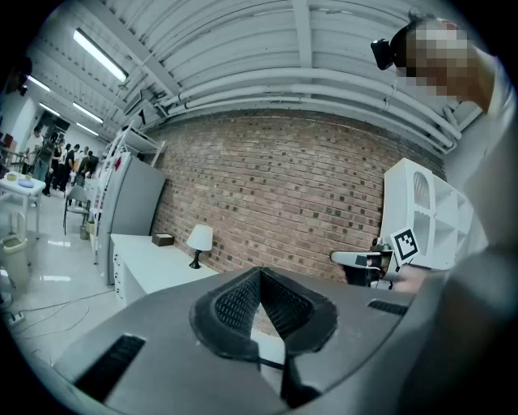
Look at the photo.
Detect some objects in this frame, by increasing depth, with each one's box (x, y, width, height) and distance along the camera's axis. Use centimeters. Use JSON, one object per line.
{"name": "white table lamp", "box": [186, 225, 27, 44], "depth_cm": 88.0}
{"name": "brown tissue box", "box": [152, 233, 22, 13], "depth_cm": 100.6}

